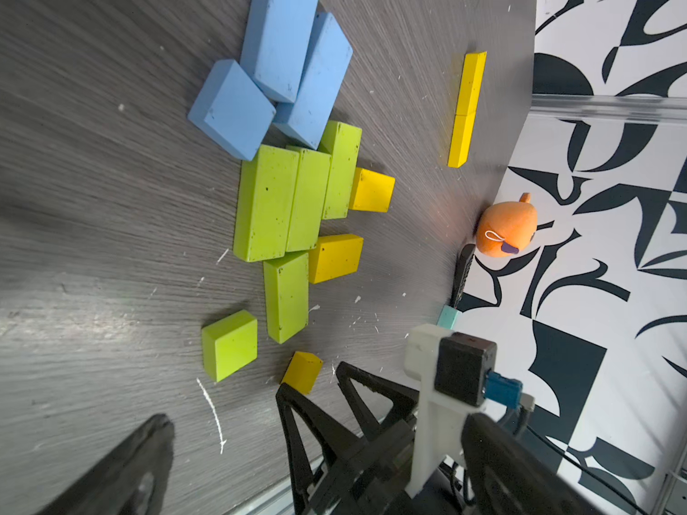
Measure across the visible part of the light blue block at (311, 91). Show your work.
True size ≈ 6.3 cm
Edge pixels: (293, 137), (339, 26)
Size in pixels = sqrt((339 - 293)^2 + (137 - 26)^2) = 120 px
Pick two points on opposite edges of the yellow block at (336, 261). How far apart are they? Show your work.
True size ≈ 3.3 cm
Edge pixels: (336, 235), (336, 277)
Size in pixels = 277 - 235 = 42 px
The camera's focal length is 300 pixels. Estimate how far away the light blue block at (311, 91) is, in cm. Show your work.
Distance from the camera = focal length * true size / size in pixels = 300 * 6.3 / 120 = 15.8 cm
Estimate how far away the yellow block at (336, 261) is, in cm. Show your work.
Distance from the camera = focal length * true size / size in pixels = 300 * 3.3 / 42 = 23.6 cm
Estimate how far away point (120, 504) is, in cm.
7.5
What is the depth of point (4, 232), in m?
0.10
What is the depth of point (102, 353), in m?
0.14
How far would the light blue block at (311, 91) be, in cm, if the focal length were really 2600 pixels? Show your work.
Distance from the camera = focal length * true size / size in pixels = 2600 * 6.3 / 120 = 136.5 cm
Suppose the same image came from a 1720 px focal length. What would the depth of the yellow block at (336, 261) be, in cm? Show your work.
Distance from the camera = focal length * true size / size in pixels = 1720 * 3.3 / 42 = 135.1 cm
